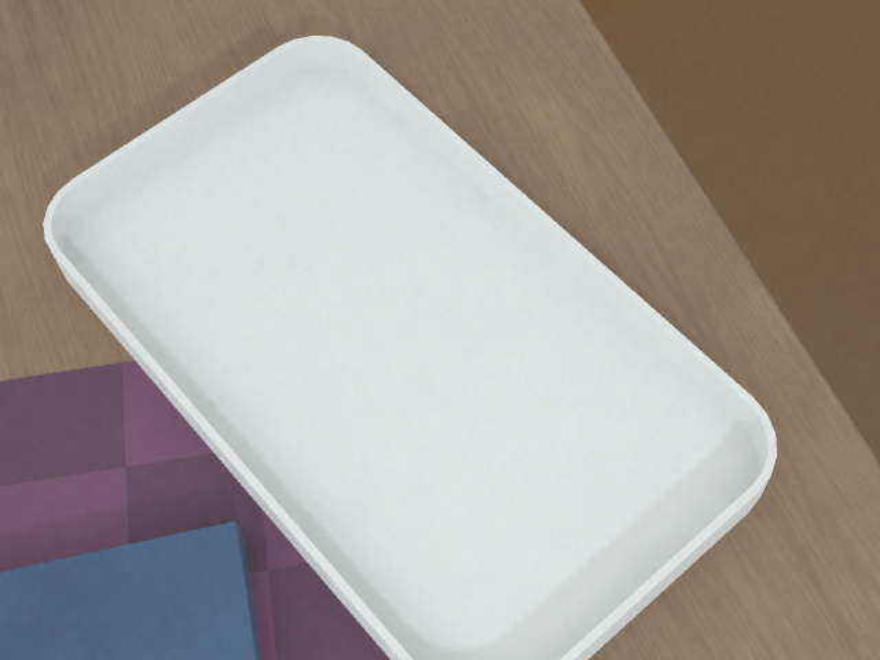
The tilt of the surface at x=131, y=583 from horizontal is 0°.
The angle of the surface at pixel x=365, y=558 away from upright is 90°.
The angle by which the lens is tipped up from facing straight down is 30°.
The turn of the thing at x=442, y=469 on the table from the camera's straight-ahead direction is 38°.
